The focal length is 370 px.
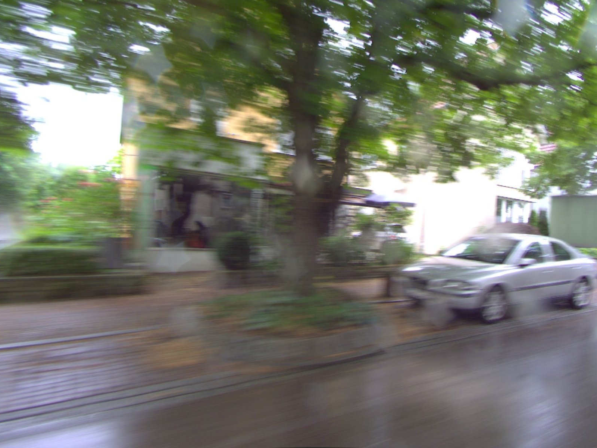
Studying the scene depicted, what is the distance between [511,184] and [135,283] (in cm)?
2008

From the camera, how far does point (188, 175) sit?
11562 mm

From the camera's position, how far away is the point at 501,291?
6.10 metres

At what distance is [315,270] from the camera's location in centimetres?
556

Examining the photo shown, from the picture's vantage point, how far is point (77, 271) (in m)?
7.16

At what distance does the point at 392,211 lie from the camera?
11.0 metres

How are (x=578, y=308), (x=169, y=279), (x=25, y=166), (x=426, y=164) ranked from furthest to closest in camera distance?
1. (x=25, y=166)
2. (x=426, y=164)
3. (x=169, y=279)
4. (x=578, y=308)

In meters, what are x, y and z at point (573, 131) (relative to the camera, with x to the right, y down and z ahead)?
(6.13, -1.99, 7.90)

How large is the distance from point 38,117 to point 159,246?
410 cm

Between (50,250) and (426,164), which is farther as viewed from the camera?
(426,164)

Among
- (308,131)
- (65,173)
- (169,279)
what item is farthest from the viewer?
(65,173)

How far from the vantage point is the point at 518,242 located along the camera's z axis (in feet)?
21.4

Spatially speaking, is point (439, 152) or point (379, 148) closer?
point (439, 152)

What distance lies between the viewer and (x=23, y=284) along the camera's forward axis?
6567mm

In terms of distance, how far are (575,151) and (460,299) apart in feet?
39.0

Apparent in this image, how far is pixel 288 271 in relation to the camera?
5457 mm

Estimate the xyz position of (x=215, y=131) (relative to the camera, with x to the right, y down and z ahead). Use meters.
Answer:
(-1.63, -1.77, 7.40)

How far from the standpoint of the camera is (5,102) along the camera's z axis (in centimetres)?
476

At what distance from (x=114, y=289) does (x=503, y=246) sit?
8.40m

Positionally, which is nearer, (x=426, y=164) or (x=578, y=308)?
(x=578, y=308)

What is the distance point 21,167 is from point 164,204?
24.6 meters

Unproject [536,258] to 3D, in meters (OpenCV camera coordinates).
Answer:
(4.45, 0.61, 6.63)

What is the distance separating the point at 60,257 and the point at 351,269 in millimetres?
6443
